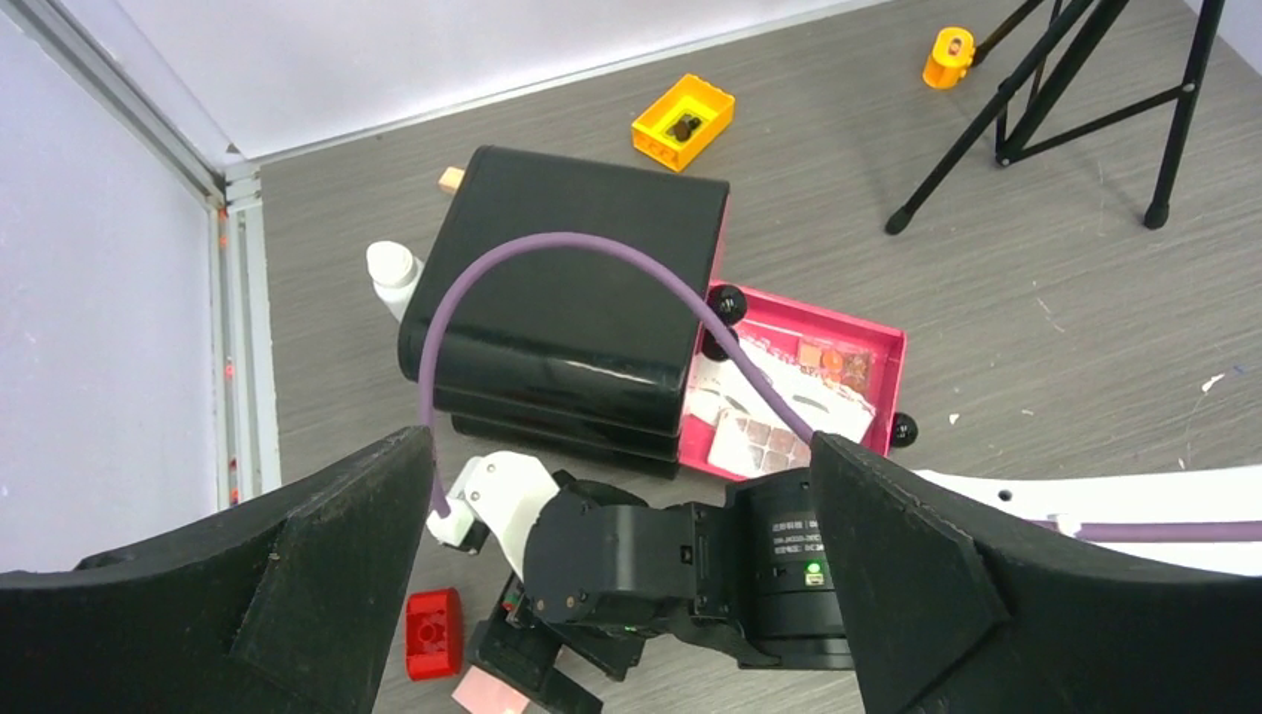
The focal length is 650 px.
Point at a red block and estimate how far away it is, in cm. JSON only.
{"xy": [432, 621], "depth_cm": 48.3}
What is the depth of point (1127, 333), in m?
0.589
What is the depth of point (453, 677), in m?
0.498
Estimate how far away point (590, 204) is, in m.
0.451
